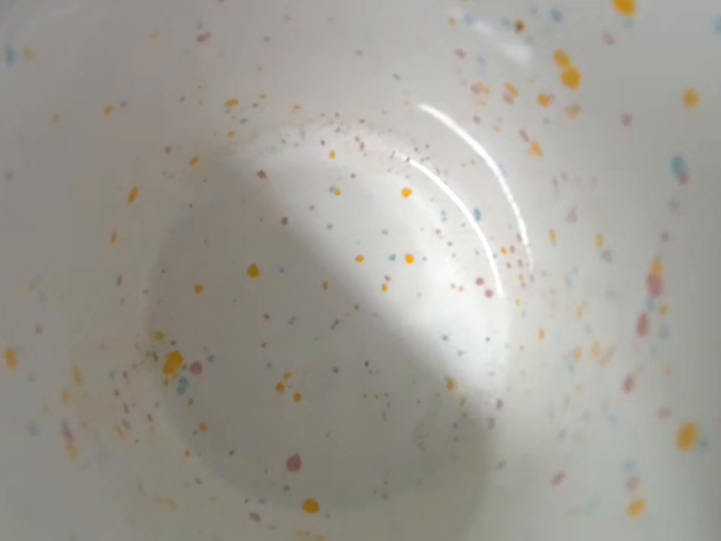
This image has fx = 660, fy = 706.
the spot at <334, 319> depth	0.133 metres.
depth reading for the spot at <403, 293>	0.133 metres.
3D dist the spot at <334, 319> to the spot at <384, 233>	0.019 metres.
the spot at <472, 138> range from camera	0.122 metres.
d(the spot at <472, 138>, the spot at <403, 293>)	0.032 metres.
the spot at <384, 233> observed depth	0.135 metres.
